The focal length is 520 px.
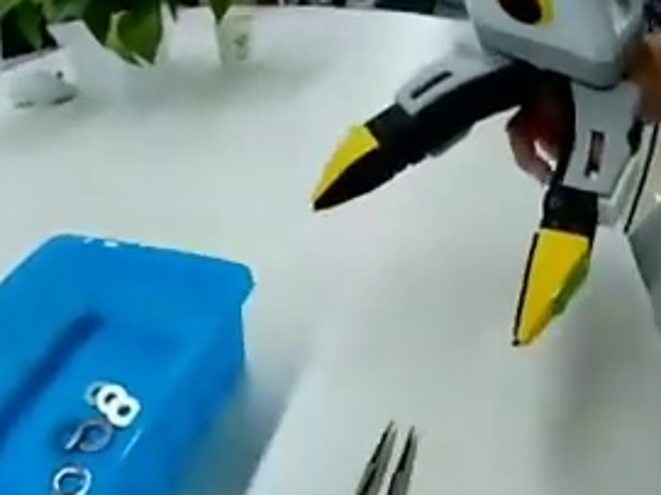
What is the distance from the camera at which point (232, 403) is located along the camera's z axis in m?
0.226

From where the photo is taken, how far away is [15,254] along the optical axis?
1.091 ft

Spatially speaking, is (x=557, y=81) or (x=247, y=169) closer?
(x=557, y=81)

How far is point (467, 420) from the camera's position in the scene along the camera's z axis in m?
0.223

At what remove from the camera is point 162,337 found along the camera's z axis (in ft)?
0.841

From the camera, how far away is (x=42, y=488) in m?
0.175

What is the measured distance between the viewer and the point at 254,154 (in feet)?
1.558

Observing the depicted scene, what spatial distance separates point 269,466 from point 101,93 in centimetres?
67.5

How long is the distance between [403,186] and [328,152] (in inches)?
3.56

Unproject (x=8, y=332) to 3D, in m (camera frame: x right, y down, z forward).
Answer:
(-0.157, 0.034, 0.215)

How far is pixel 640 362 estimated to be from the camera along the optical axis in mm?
263

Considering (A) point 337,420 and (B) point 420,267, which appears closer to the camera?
(A) point 337,420

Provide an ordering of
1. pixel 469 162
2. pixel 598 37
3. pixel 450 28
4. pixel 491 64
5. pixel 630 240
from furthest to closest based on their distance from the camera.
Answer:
pixel 450 28 → pixel 469 162 → pixel 630 240 → pixel 491 64 → pixel 598 37

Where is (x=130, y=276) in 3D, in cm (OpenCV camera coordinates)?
(-10.0, 1.2, 24.5)

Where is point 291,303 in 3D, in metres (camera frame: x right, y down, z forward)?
(-0.022, 0.032, 0.290)

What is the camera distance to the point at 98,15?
0.512 meters

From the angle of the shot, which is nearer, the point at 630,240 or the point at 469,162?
the point at 630,240

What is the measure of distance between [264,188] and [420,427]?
9.82 inches

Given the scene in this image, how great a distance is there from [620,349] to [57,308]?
0.324 m

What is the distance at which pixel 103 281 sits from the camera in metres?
0.253

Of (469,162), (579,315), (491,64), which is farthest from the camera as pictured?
(469,162)

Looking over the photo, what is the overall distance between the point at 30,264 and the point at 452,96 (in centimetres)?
22.3

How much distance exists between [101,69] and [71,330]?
1.805 feet
